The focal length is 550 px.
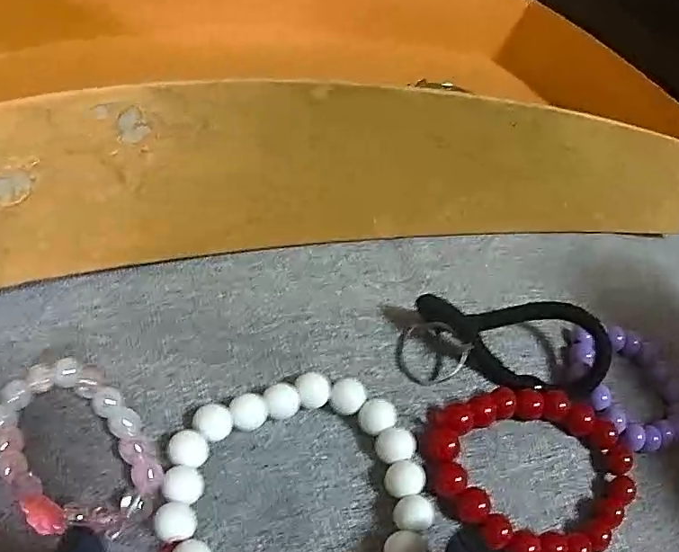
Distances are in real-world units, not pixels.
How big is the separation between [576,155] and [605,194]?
39 mm

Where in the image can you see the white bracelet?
[289,503]

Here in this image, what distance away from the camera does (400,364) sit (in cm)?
16.1

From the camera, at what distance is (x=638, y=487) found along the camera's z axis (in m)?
0.152

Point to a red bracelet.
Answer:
(530, 476)

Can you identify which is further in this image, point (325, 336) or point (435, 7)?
point (435, 7)

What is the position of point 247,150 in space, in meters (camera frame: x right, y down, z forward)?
(-0.024, -0.035, 0.148)

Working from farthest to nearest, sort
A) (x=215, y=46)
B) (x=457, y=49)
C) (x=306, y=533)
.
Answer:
(x=457, y=49)
(x=215, y=46)
(x=306, y=533)

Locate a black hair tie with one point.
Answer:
(503, 327)

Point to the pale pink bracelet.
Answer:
(67, 449)

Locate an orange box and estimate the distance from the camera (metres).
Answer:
(270, 178), 0.159 metres

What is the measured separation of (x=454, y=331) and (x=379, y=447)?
4.3 cm

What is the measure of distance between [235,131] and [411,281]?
80 mm

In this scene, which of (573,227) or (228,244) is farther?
(573,227)

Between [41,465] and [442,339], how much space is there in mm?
122

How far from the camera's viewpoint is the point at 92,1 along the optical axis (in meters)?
0.259

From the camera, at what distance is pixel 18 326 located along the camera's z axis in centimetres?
13.9

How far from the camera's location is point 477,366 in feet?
0.544

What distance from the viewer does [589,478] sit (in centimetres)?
14.9

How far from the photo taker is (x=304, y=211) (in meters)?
0.174

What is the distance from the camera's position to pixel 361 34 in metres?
0.343

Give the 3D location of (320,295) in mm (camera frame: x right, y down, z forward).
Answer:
(-6, 6, 173)
